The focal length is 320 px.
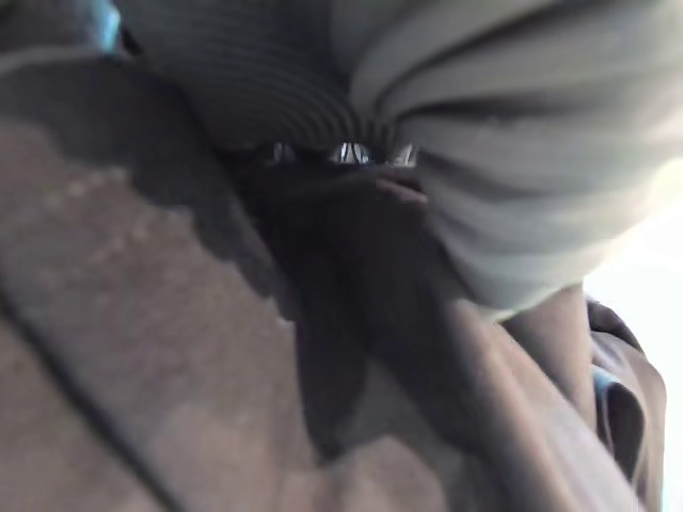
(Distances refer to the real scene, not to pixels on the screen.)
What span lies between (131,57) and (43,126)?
0.094ft

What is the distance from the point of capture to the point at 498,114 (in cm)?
5.7

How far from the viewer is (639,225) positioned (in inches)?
2.70

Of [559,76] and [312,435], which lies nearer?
[559,76]

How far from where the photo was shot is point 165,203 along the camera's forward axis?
0.081 m

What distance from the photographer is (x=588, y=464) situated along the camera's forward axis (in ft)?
0.254

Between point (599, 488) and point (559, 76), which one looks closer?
point (559, 76)

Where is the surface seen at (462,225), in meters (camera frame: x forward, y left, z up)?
(0.075, -0.026, 0.009)

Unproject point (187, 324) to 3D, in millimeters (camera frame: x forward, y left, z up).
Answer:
(75, 38, -14)

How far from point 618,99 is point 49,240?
0.345ft

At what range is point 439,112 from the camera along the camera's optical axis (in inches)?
2.52

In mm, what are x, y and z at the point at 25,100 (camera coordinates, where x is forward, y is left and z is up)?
(67, 68, 35)

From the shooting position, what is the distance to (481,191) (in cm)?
6.8

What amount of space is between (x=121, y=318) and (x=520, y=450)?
0.287 feet

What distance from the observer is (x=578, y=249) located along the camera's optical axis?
7.4 centimetres

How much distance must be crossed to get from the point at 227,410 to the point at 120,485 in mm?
21

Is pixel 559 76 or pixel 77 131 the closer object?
pixel 559 76

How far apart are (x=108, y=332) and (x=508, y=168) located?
0.280ft

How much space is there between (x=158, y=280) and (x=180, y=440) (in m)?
0.035

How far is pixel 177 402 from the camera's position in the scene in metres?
0.067

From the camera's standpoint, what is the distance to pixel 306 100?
0.077 meters
